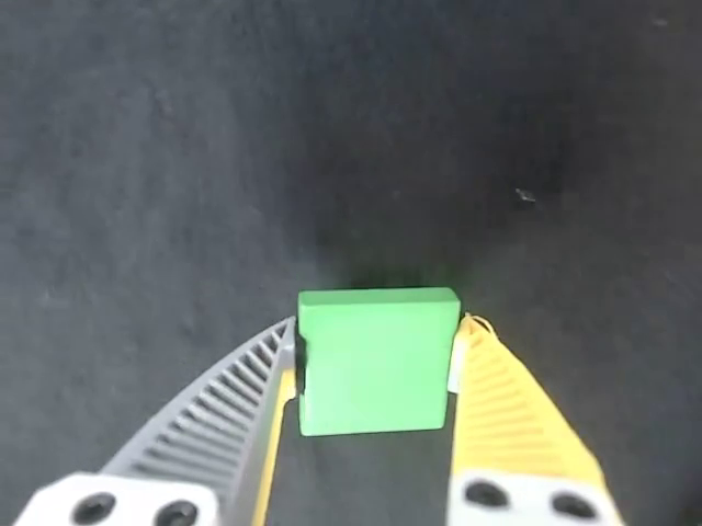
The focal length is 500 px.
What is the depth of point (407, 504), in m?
0.194
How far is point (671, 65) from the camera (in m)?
0.115
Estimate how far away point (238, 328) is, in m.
0.144
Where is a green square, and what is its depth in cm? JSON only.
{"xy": [378, 344], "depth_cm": 11.8}
